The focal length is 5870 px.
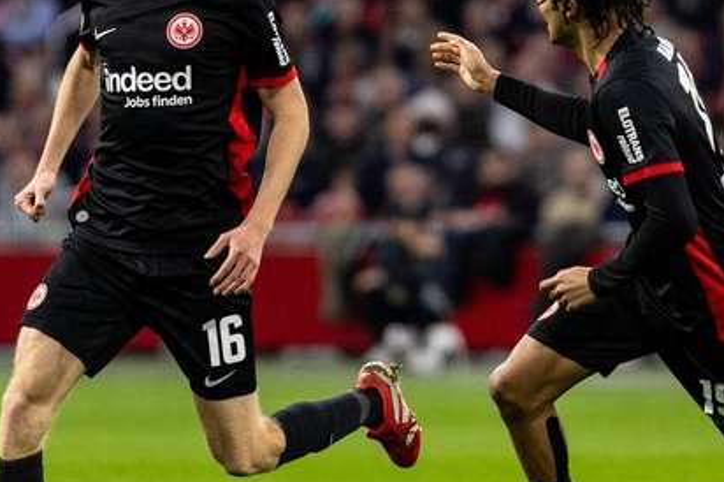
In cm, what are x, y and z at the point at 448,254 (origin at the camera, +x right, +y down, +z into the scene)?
(70, 11, 4713)

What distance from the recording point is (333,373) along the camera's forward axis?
148ft

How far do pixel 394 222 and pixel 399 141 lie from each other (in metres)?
1.36

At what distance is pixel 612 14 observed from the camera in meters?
17.9

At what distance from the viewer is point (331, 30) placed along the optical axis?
51.9 metres

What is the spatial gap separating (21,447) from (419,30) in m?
32.9

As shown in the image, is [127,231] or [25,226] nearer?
[127,231]

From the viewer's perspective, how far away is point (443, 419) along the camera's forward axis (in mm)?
36949

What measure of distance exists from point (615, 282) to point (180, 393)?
82.9 feet

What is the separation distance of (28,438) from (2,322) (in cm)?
3155

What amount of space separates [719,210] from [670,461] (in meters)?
13.8

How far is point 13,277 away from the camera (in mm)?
49235

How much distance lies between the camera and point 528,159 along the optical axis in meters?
48.1

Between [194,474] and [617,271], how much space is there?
43.9 feet

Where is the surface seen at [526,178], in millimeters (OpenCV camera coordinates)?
(1331, -506, 47636)

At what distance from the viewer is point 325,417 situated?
19.6 meters

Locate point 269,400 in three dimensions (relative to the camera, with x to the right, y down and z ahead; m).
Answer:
(-0.60, 1.04, 38.33)

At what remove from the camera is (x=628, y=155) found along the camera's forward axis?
1726 centimetres

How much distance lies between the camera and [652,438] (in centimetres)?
3444

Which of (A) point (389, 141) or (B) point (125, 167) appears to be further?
(A) point (389, 141)

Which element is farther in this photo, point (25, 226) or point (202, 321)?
point (25, 226)
